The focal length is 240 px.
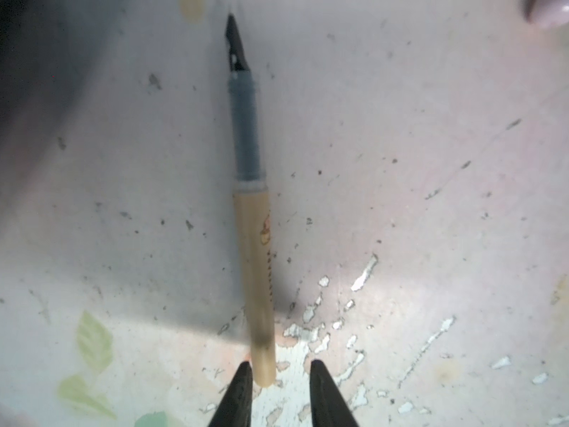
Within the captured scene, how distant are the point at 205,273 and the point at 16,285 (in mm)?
78

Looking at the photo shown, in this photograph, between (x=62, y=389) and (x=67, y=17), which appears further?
(x=62, y=389)

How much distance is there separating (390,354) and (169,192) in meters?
0.113

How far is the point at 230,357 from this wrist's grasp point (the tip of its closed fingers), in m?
0.027

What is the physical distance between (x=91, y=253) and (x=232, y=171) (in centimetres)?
6.4

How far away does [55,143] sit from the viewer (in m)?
0.080

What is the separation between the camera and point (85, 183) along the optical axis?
8.3 centimetres

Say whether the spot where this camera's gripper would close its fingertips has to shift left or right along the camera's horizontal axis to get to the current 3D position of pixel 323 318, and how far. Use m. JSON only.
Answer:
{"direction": "right", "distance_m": 0.019}

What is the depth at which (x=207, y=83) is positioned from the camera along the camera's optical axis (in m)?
0.077

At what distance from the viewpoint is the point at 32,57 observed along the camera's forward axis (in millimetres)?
74

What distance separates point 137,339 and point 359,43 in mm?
135

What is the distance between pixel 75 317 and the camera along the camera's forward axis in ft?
0.320

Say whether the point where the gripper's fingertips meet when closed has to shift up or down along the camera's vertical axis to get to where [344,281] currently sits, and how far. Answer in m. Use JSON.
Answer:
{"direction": "up", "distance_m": 0.032}

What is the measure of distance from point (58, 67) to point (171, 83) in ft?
0.110

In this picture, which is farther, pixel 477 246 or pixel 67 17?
pixel 477 246

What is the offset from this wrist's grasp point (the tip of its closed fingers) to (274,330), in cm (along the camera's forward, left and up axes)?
(0.9, 0.2, 1.2)

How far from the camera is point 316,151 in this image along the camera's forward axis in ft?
0.272

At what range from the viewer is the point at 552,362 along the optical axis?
0.108 metres

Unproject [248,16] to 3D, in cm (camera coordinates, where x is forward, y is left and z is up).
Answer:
(7.3, 1.1, 5.2)

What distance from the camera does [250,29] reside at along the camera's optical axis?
0.243 feet

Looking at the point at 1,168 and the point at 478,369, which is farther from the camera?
the point at 478,369

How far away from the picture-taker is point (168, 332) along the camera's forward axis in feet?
0.328

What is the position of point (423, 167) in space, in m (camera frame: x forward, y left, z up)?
(0.085, -0.048, 0.014)

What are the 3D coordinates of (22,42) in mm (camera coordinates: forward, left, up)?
(73, 77, 47)
